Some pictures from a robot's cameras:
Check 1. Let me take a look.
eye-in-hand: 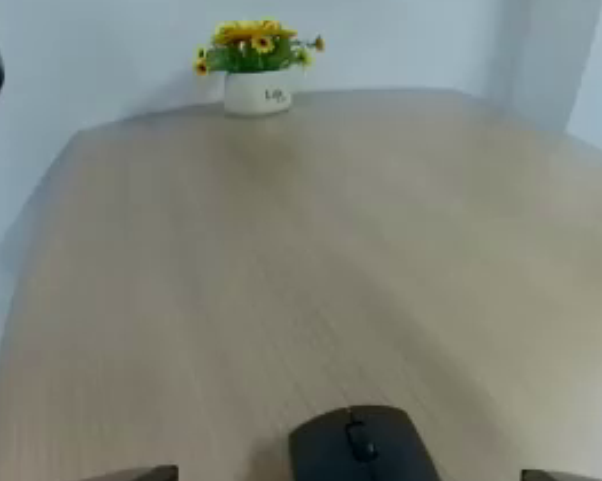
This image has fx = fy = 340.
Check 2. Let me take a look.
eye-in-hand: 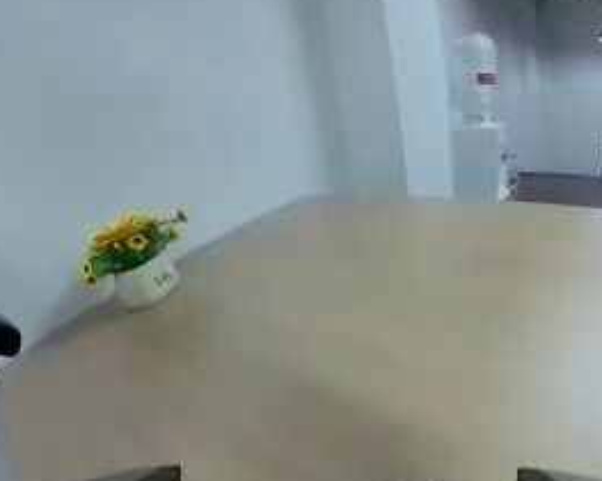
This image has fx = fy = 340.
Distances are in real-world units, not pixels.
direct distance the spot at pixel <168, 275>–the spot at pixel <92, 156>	325 mm
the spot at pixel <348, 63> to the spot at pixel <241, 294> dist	968 mm
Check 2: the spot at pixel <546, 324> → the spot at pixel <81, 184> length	881 mm
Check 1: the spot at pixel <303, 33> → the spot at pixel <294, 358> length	787 mm
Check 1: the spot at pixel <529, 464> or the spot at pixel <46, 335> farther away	The spot at pixel <46, 335>
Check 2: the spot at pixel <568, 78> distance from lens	4019 mm
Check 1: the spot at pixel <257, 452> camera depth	145 mm
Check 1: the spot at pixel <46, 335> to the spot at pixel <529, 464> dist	312 mm
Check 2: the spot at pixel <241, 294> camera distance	604 mm
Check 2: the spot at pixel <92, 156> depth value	733 mm
